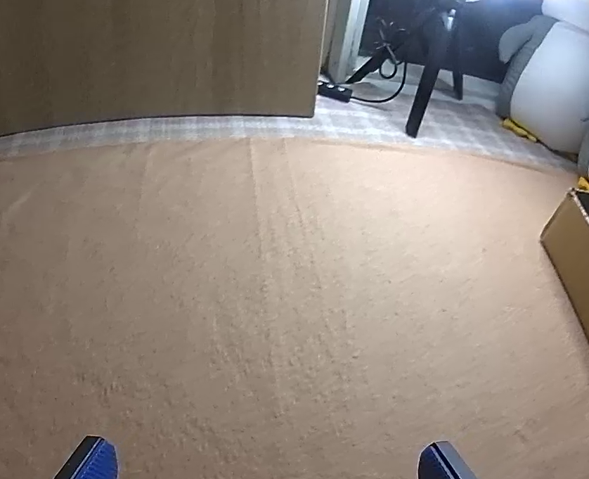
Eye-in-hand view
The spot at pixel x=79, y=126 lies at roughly 0.42 m from the camera.
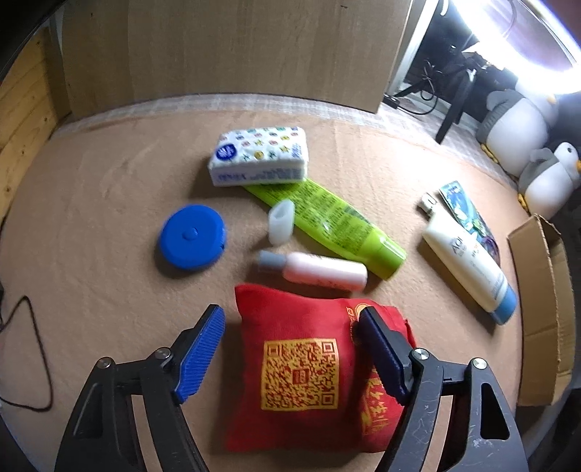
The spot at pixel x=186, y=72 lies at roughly 0.22 m from the camera.
